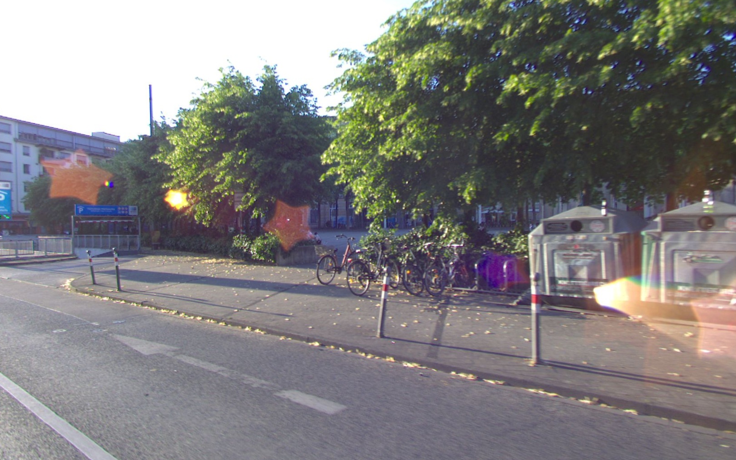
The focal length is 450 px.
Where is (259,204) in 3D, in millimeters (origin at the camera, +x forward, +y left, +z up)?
(16856, 4149, 928)

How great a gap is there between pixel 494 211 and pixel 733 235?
6.35m

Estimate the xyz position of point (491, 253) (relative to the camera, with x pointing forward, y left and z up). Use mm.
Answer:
(9610, -2549, -480)

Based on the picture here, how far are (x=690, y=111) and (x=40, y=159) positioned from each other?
85453mm

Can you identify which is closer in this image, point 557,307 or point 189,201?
point 557,307

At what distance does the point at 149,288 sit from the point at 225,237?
9.22 metres

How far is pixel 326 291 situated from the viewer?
32.3ft

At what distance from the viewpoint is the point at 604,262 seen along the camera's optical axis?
6968 millimetres

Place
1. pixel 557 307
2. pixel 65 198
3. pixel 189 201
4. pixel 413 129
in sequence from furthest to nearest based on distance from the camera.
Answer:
1. pixel 65 198
2. pixel 189 201
3. pixel 413 129
4. pixel 557 307

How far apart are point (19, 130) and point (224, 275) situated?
7434 centimetres

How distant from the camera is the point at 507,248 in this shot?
955 centimetres

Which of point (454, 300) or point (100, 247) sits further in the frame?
point (100, 247)

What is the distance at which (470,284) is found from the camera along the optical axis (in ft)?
32.3

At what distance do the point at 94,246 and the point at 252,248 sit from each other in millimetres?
21968

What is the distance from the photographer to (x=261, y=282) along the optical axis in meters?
11.7

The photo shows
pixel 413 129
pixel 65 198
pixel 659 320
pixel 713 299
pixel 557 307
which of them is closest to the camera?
pixel 713 299

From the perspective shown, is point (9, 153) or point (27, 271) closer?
point (27, 271)

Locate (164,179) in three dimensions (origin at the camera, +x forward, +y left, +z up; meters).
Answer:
(23.70, 11.07, 2.69)

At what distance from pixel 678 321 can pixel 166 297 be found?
30.3ft

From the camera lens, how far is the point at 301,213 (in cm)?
1688

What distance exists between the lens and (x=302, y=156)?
54.2 feet

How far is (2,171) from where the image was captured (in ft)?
209

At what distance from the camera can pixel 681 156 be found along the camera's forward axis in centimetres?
792
